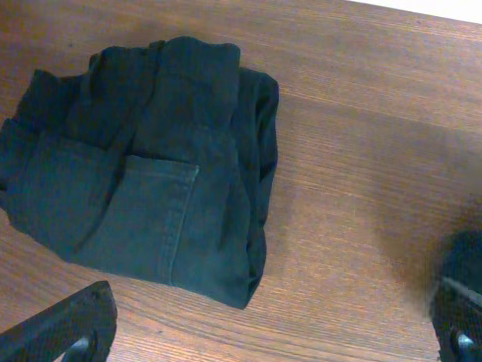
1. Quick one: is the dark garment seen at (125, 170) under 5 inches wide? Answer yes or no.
no
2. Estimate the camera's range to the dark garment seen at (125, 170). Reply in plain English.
Around 10.0 inches.
